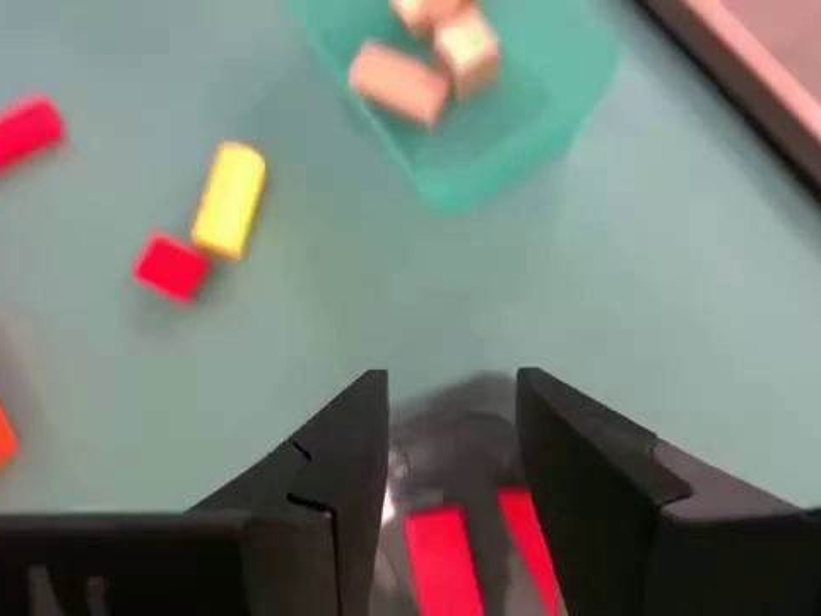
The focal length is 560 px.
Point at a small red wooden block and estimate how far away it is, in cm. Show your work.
Location: (170, 267)
Edges: (159, 289), (184, 244)
Apparent size = √((184 − 159)² + (289 − 244)²) = 51 px
Physical size ≈ 3.0 cm
Distance = focal length × physical size / apparent size = 560 × 3.0 / 51 = 32.9 cm
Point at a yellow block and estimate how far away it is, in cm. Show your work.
Location: (235, 182)
Edges: (214, 251), (245, 146)
Apparent size = √((245 − 214)² + (251 − 146)²) = 109 px
Physical size ≈ 6.6 cm
Distance = focal length × physical size / apparent size = 560 × 6.6 / 109 = 33.9 cm
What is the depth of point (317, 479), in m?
0.065
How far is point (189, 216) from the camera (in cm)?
35.7
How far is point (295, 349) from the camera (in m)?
0.329
